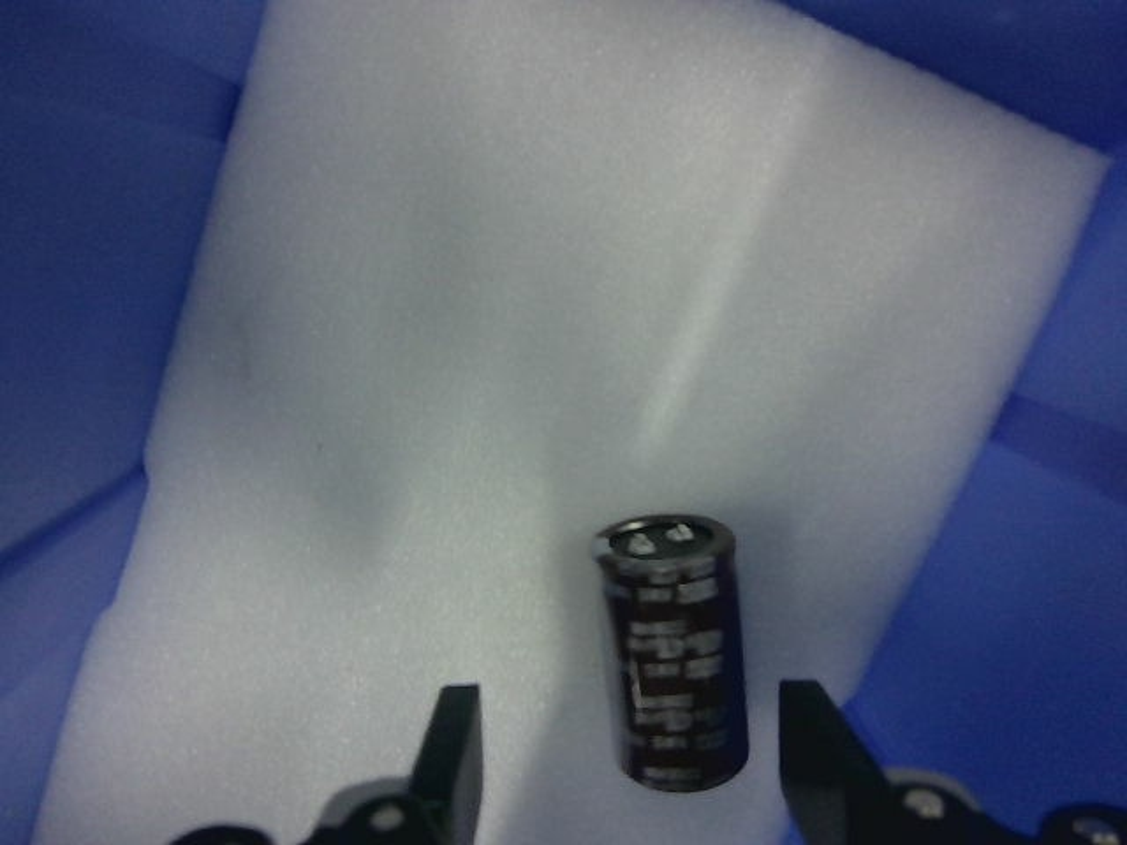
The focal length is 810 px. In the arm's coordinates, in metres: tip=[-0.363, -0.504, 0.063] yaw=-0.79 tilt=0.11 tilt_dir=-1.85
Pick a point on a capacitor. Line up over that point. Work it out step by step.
Capacitor: pixel (675, 655)
Where the gripper would land: (604, 617)
Error right in the picture ≈ 0.016 m
Error up in the picture ≈ -0.008 m
Picture right, in the arm's axes = (cos(yaw), sin(yaw)) = (cos(-0.79), sin(-0.79)) = (0.704, -0.710)
Picture up, in the arm's axes = (-sin(yaw), cos(yaw)) = (0.710, 0.704)
Move = error right · picture right + error up · picture up = 0.016 · (0.704, -0.710) + (-0.008) · (0.710, 0.704) = (0.006, -0.017) m
New position = tip + move = (-0.363, -0.504) + (0.006, -0.017) = (-0.357, -0.521) m
Length of the move = √(0.006² + (-0.017)²) = 0.018 m
Lined up to begin with (within 0.02 m)? 0.018 < 0.02, so yes
